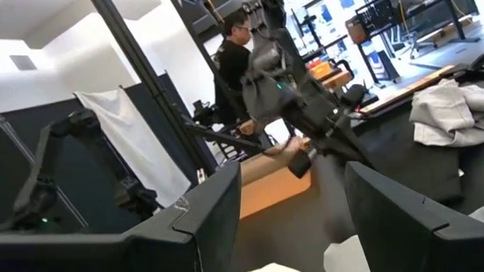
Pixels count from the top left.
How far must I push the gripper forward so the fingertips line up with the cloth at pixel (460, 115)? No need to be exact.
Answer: About 32 centimetres
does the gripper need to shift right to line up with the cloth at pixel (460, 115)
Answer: Yes
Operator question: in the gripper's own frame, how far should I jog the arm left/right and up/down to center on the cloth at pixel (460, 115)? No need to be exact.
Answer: 28 centimetres right / 8 centimetres down
